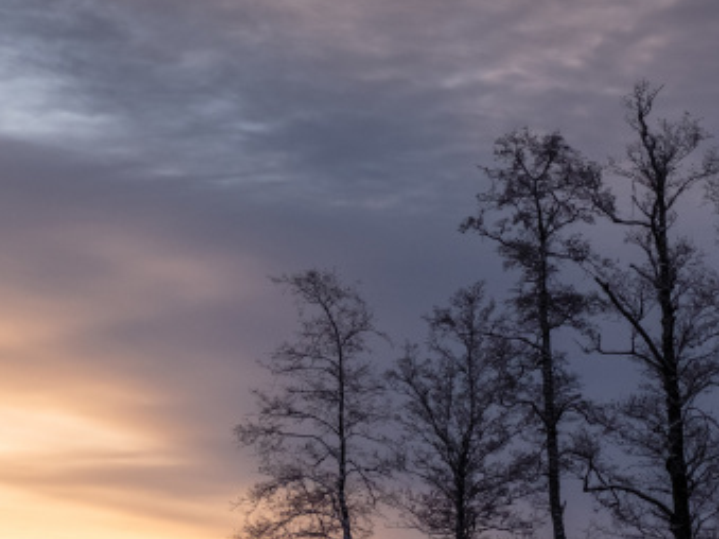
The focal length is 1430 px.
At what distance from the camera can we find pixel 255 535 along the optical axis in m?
42.1

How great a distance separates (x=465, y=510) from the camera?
139ft

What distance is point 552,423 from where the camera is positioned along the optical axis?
36347 millimetres

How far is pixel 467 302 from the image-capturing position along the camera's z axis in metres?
43.0

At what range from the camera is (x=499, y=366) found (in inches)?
1461

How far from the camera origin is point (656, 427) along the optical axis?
3355 cm

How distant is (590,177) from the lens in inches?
1378

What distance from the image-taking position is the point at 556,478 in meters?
36.2
